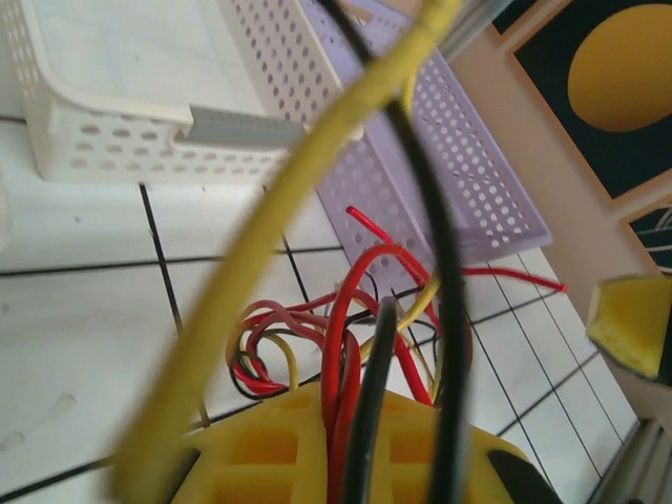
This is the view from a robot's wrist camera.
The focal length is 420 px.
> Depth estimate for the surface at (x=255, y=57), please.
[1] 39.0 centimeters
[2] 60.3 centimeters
[1]
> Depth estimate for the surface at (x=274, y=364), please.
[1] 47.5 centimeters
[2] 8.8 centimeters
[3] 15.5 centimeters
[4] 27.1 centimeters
[4]
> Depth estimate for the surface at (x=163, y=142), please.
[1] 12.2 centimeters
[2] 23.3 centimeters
[2]
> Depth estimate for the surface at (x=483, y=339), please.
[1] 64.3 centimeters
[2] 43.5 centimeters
[2]
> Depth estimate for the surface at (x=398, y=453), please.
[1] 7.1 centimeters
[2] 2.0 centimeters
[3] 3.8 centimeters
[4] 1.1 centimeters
[1]
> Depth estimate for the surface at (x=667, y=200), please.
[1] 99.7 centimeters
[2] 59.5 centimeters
[2]
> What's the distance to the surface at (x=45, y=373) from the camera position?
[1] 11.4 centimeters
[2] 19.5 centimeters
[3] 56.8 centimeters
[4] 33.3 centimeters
[2]
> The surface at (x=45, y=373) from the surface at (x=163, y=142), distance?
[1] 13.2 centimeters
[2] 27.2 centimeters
[1]
